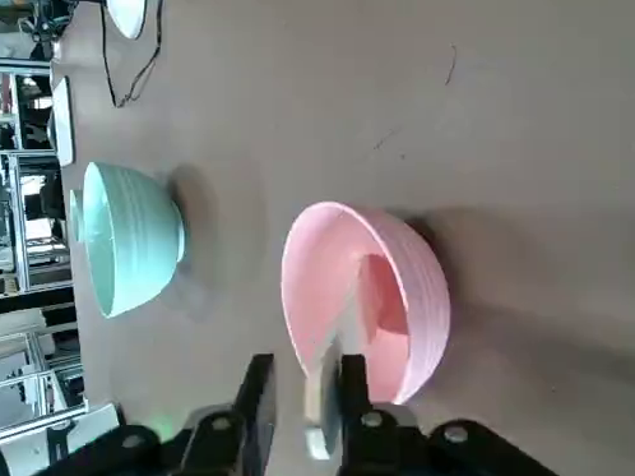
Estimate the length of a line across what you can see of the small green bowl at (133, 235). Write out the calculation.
Physical size ~ 16.7 cm
Edges: (118, 167), (148, 300)
Size in the image = sqrt((148 - 118)**2 + (300 - 167)**2) = 136 px
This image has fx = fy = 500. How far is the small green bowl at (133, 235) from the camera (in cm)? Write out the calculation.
Distance from the camera = focal length * physical size / size in the image = 500 * 16.7 / 136 = 61.4 cm
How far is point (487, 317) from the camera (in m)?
0.26
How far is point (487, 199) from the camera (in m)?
0.25
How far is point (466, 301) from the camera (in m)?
0.27
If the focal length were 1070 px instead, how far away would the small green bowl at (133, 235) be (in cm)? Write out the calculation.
Distance from the camera = focal length * physical size / size in the image = 1070 * 16.7 / 136 = 131.4 cm
